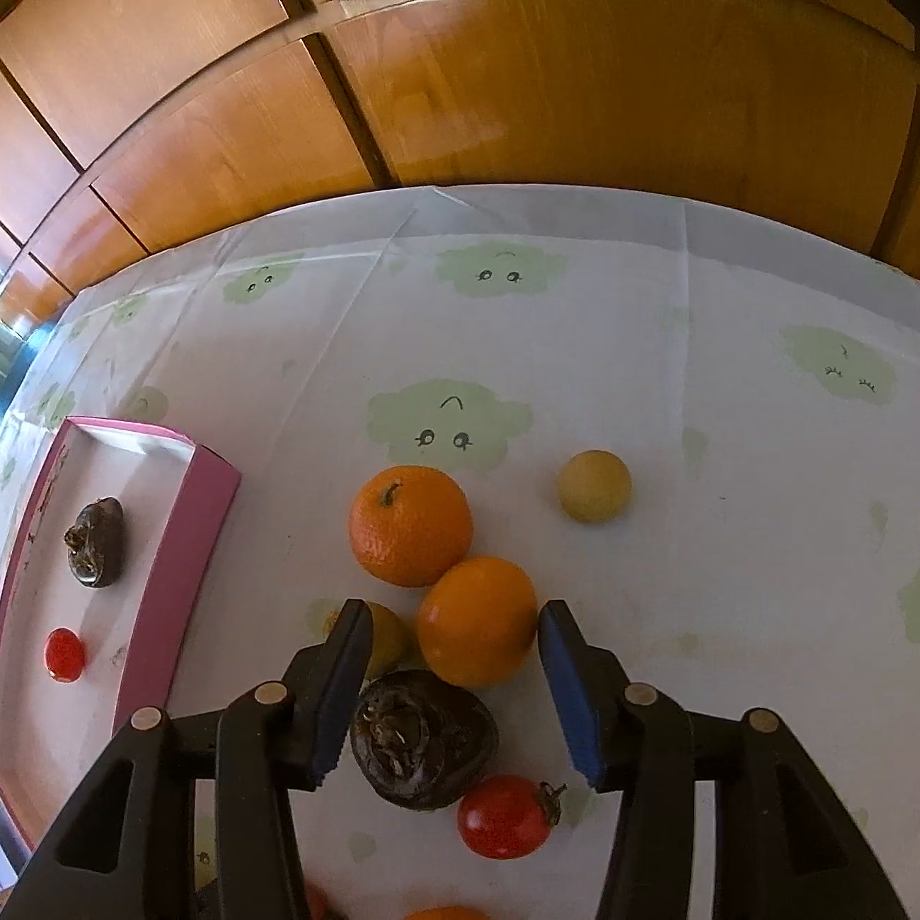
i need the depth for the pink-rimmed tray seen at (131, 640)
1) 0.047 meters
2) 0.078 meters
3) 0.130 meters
3)
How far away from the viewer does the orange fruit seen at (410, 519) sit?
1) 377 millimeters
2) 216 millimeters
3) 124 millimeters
3)
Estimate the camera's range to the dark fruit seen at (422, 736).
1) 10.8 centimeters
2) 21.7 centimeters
1)
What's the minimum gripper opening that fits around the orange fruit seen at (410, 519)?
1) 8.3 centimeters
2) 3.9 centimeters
2)
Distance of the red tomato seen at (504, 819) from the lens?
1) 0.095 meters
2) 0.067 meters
1)
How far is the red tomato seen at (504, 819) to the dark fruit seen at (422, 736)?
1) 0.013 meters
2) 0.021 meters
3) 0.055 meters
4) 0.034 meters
4)
